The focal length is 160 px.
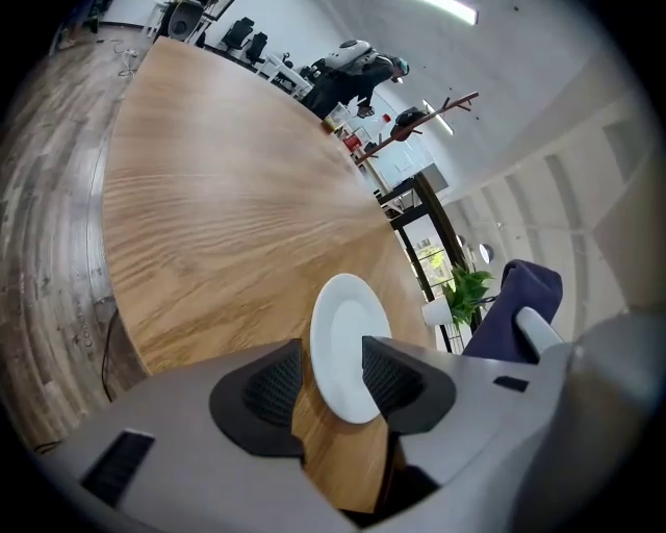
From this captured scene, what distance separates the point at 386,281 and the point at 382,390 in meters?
0.260

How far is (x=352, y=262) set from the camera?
0.224 meters

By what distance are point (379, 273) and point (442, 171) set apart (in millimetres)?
5090

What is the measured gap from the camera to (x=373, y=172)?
4.854ft

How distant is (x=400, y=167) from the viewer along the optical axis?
399.2cm

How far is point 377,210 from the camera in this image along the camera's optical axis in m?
0.570

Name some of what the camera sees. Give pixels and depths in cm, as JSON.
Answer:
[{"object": "plate", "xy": [343, 312], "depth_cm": 15.1}]

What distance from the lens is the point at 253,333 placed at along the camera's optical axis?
86 millimetres

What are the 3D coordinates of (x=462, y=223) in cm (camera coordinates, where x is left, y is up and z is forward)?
(-448.2, 136.5, 440.2)

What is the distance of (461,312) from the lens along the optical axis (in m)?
0.419

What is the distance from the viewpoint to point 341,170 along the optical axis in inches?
16.18

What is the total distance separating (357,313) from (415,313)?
36.7 cm

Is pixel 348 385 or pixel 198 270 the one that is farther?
pixel 348 385

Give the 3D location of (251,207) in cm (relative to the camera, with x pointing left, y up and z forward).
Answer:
(6.8, 4.7, 12.1)

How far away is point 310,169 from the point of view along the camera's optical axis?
0.811 ft

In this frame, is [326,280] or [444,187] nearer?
[326,280]

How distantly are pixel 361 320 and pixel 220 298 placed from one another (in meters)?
0.124

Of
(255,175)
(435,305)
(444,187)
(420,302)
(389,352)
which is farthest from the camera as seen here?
(444,187)
